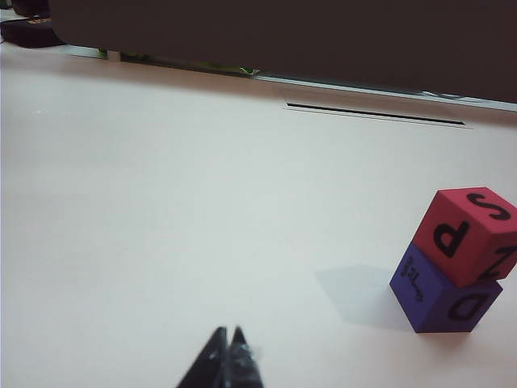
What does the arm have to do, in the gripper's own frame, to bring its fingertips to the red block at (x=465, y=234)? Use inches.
5.7 in to the right, then 2.6 in down, then 5.7 in forward
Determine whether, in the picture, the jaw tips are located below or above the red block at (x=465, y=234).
Below
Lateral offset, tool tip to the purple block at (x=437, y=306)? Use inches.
5.3 in to the right
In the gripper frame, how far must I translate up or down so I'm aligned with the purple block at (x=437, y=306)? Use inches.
4.9 in down
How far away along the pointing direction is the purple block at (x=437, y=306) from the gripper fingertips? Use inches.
Approximately 5.3 in
